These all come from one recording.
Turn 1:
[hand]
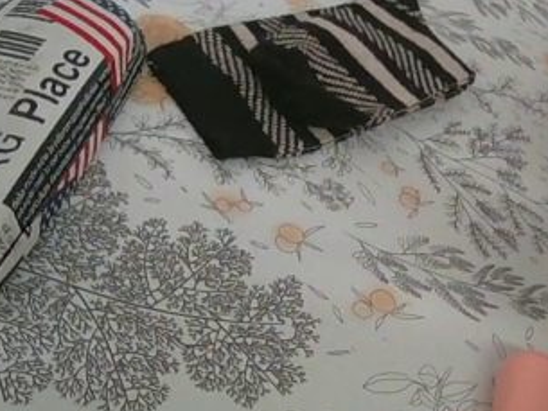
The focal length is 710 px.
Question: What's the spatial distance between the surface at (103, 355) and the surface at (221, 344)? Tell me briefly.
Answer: My estimate is 4.1 cm.

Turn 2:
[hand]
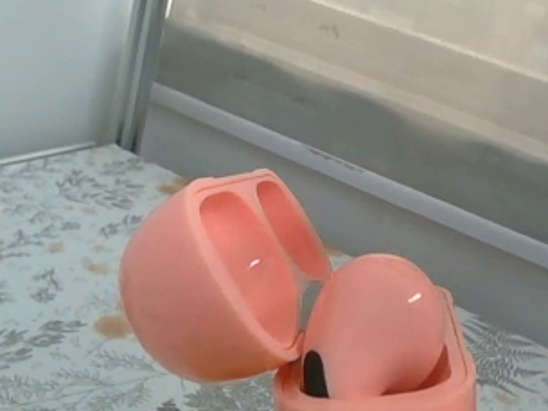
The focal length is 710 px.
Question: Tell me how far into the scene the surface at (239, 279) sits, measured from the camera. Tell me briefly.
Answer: 7.6 cm from the camera.

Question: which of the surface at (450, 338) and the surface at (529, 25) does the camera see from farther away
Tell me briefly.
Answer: The surface at (529, 25) is further.

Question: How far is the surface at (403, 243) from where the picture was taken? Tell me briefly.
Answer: It's about 88.7 cm away.

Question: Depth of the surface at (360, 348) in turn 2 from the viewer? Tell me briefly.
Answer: Approximately 6.8 cm.

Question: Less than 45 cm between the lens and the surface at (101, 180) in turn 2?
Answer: Nope.

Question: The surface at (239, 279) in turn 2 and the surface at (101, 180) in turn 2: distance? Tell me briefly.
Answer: Around 78.2 cm.

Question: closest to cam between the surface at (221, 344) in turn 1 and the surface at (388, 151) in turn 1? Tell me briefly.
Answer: The surface at (221, 344) in turn 1 is nearer.

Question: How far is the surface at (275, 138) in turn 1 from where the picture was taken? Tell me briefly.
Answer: Looks like 32.6 cm.

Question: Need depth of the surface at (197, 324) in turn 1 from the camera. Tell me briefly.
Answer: Somewhere near 26.6 cm.

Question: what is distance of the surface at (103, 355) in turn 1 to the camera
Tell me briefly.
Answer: Looks like 24.9 cm.

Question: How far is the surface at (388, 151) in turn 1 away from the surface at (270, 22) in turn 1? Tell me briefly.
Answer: Roughly 9.4 cm in a straight line.

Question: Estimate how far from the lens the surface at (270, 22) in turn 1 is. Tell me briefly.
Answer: Depth: 37.4 cm.

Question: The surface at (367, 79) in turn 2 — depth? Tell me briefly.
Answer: About 86.8 cm.

